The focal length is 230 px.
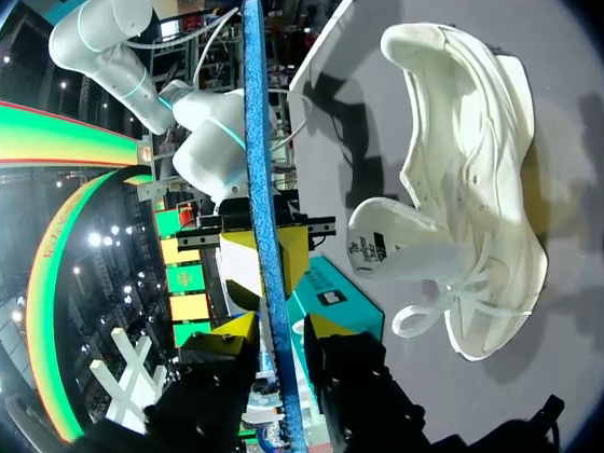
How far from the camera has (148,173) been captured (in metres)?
5.501

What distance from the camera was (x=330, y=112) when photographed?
503 mm

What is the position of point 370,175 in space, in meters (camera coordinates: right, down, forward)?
(0.124, -0.092, 0.393)

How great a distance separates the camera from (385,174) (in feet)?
1.135

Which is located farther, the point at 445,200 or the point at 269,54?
the point at 269,54

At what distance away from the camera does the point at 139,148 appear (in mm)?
5508

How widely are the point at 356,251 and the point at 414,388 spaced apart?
364 millimetres

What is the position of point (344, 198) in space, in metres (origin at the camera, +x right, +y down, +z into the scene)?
(0.098, -0.064, 0.521)

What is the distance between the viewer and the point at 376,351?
0.256 feet

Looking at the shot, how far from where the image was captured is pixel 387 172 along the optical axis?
0.339 metres

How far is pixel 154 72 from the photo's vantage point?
1611mm

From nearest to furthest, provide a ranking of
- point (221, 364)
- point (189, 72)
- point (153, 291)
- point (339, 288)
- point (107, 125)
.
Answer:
point (221, 364) → point (339, 288) → point (189, 72) → point (107, 125) → point (153, 291)

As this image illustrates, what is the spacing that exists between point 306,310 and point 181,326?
304.64 inches

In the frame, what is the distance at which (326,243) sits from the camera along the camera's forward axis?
0.693m

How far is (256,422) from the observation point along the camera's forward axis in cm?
431.3

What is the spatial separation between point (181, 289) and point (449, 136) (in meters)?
7.847

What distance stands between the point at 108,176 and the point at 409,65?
614.3 cm

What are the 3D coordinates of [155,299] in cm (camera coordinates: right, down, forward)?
(-481.1, 241.5, 617.6)

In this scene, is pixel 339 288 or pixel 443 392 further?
pixel 339 288

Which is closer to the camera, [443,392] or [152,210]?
[443,392]

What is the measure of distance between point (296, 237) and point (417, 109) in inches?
5.51

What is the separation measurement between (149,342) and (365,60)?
24.391 feet

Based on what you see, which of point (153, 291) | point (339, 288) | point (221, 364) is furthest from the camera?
point (153, 291)
